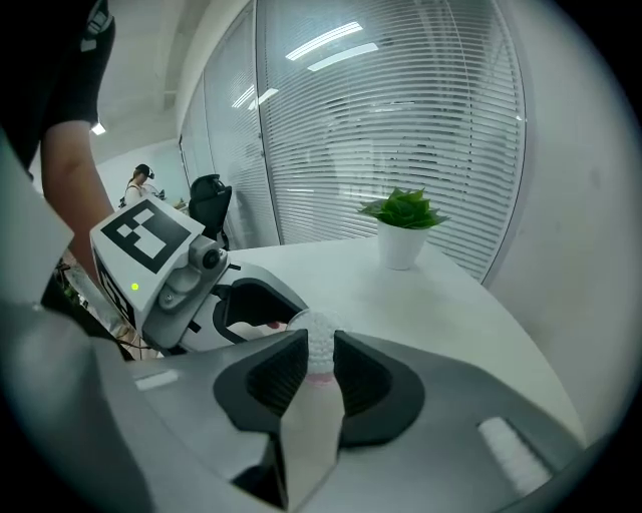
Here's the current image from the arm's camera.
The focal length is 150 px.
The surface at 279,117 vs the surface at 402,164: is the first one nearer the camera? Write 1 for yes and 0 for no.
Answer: 0
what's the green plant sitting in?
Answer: A white pot
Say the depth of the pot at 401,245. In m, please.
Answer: Estimated at 0.264 meters.
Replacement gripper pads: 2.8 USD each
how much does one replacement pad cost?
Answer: One replacement pad costs 2.8 USD.
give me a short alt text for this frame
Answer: Two gripper devices at work over a white table in an office with blinds.
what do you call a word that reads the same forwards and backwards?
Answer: It's called a palindrome.
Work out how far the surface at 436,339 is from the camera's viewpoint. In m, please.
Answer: I'd say 0.162 meters.
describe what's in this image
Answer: A wrist or hand-held camera view shows black gripper jaws holding a pale, bumpy-topped object over a white table, with a second gripper device carrying a black-and-white marker on the left and a potted plant near a window with blinds.
